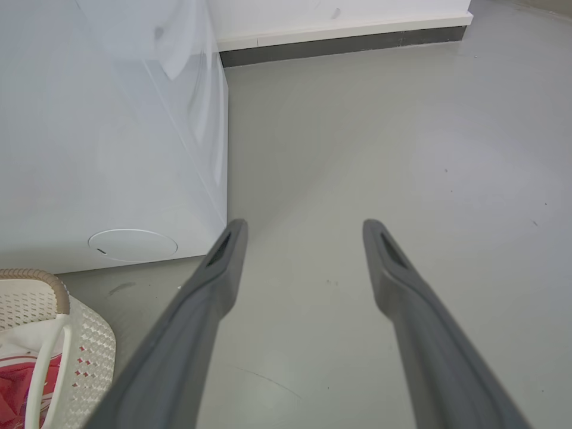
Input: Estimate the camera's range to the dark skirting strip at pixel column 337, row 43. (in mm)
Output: The dark skirting strip at pixel column 337, row 43 appears at a camera distance of 800 millimetres.
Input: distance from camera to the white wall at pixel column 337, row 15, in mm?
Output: The z-distance from the camera to the white wall at pixel column 337, row 15 is 740 millimetres.
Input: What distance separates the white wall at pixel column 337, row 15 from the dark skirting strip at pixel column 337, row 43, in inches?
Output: Taking depth into account, the white wall at pixel column 337, row 15 and the dark skirting strip at pixel column 337, row 43 are 2.8 inches apart.
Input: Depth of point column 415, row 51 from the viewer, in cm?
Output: From the viewpoint of this photo, point column 415, row 51 is 80.6 centimetres away.
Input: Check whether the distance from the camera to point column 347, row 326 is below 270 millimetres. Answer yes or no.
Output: no
